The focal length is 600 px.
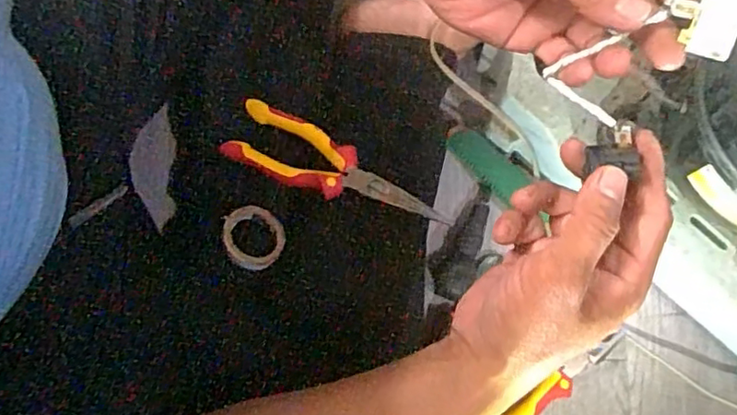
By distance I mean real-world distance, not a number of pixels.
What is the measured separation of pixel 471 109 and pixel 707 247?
9.70 inches

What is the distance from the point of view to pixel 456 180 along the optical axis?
58.9 centimetres

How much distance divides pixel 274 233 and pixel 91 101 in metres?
0.18

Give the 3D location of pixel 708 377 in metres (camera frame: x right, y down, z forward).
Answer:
(0.313, 0.156, 0.554)

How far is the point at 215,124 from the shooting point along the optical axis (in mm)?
521

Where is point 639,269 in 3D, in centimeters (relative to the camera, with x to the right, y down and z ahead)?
(13.6, 3.1, 30.1)

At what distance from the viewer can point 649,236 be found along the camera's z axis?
306mm

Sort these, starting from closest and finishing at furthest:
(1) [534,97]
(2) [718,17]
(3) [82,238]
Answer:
1. (2) [718,17]
2. (3) [82,238]
3. (1) [534,97]

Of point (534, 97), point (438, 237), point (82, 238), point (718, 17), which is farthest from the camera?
point (438, 237)

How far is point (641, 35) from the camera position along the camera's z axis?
11.80 inches

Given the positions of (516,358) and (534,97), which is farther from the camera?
(534,97)

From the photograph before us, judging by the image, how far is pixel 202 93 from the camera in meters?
0.52

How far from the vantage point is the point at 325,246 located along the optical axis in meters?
0.50

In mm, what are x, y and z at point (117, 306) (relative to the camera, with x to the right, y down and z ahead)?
(-185, 73, 445)

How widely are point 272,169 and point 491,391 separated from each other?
27.4cm

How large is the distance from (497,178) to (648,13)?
11.98 inches

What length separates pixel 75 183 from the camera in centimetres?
47.4

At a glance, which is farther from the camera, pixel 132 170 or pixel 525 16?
pixel 132 170

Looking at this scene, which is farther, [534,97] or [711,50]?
[534,97]

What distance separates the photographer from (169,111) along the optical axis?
0.51 metres

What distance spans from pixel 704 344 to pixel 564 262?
364 millimetres

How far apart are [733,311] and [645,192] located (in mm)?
267

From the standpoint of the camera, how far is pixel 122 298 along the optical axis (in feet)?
1.47
